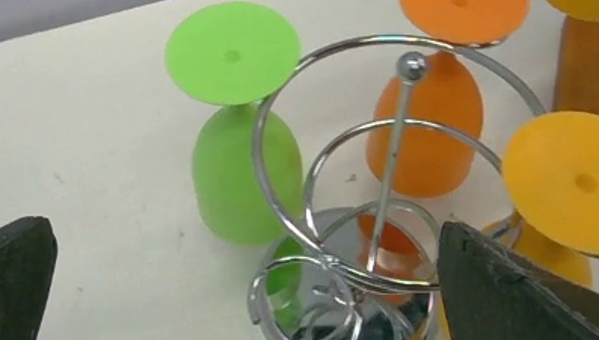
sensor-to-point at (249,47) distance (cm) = 36.5
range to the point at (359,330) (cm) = 51.5
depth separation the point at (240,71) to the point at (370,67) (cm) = 30.8
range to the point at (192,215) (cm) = 57.9
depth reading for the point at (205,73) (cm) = 35.4
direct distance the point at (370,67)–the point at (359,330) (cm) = 27.3
